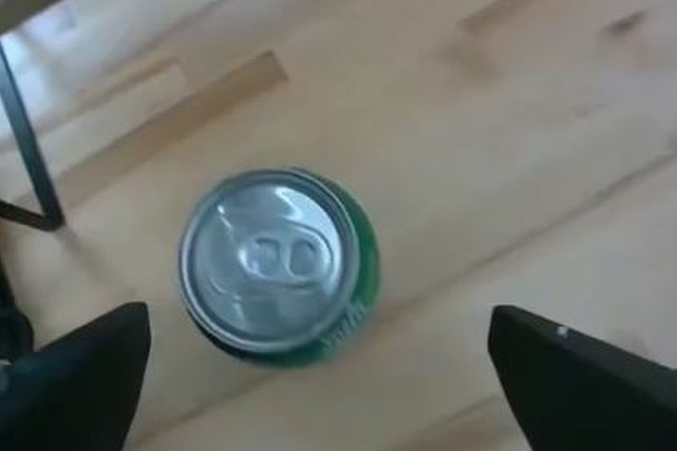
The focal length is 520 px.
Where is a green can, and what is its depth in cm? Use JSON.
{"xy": [277, 265], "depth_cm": 14.8}
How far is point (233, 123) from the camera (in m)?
0.293
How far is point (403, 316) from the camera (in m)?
0.255
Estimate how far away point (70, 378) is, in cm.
7.4
